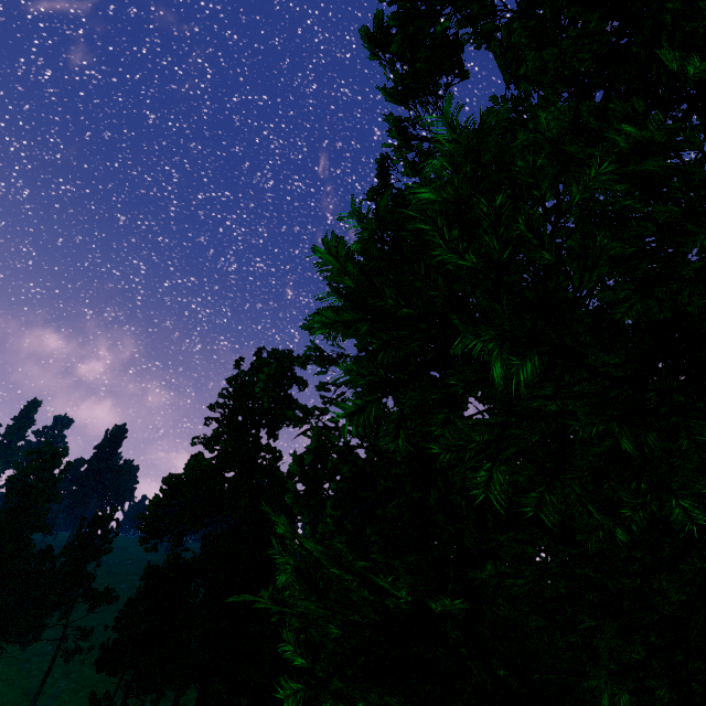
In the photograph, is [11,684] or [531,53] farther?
[11,684]

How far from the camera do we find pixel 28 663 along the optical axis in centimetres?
6731

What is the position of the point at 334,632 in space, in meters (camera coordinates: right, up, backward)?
(-0.17, -2.57, -3.24)

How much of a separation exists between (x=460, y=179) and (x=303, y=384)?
5013 centimetres

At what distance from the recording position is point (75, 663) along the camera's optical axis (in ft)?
225

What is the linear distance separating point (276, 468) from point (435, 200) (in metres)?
40.7

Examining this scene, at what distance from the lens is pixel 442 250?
1.93 meters

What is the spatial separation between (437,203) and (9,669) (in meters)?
107

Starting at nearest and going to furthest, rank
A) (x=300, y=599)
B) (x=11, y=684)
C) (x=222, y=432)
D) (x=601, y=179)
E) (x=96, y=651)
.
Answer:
(x=300, y=599), (x=601, y=179), (x=222, y=432), (x=11, y=684), (x=96, y=651)

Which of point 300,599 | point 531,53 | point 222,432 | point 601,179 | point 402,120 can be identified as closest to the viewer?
point 300,599

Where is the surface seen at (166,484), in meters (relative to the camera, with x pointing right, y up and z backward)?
(-18.62, -13.13, -35.16)

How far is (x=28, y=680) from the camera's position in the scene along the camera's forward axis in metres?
63.8

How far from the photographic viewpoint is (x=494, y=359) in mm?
1870

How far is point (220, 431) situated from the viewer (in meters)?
42.2

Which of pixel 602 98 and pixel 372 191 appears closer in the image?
pixel 372 191

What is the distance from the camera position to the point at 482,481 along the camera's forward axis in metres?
2.23

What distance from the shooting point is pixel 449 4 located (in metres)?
8.58

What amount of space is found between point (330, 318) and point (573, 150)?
12.7 feet

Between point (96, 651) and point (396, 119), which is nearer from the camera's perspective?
point (396, 119)

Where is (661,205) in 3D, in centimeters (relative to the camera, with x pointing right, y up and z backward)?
(370, 177, -423)

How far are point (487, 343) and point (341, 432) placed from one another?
6.21m

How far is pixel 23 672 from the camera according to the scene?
6525 cm

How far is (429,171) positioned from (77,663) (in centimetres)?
10517
